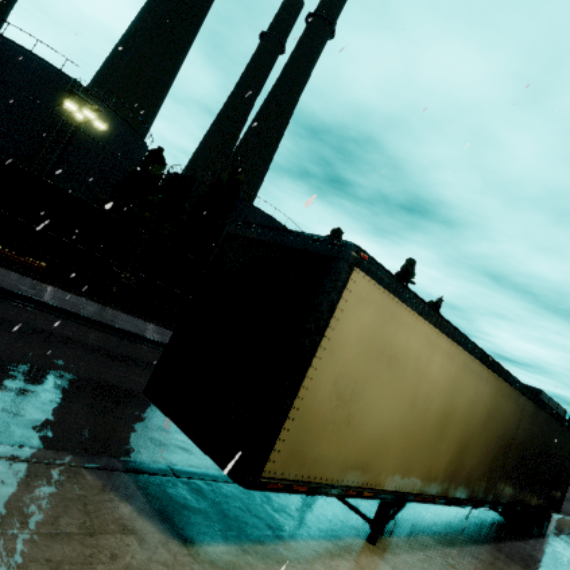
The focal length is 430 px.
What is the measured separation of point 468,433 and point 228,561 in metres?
5.20

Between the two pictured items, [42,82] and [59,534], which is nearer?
[59,534]

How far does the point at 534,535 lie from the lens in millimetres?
12846

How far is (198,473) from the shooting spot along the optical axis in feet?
21.8

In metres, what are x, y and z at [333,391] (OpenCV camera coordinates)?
(0.61, 1.27, 5.14)

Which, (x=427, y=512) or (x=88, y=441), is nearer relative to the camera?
(x=88, y=441)

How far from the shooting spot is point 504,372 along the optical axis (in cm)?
866

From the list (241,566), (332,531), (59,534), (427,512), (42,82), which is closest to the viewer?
(59,534)

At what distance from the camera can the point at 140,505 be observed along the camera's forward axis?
5.12m

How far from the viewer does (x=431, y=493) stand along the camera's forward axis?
294 inches

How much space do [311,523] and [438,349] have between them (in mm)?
3288

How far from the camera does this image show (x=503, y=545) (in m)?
10.3

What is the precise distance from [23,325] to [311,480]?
10239 millimetres

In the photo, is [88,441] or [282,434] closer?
[282,434]

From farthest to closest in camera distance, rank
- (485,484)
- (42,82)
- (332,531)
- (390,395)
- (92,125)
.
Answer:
(92,125), (42,82), (485,484), (332,531), (390,395)

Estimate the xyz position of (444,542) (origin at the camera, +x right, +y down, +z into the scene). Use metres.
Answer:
(3.24, 5.18, 8.54)

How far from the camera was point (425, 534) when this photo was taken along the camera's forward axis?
28.0 feet

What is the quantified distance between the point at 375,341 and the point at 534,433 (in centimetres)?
810

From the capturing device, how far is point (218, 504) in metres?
5.98

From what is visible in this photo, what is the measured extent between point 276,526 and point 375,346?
2881mm

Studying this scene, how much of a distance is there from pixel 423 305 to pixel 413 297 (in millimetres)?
344

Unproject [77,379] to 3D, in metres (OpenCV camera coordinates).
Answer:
(-4.34, 2.01, 9.70)

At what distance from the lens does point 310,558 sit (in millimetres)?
5561
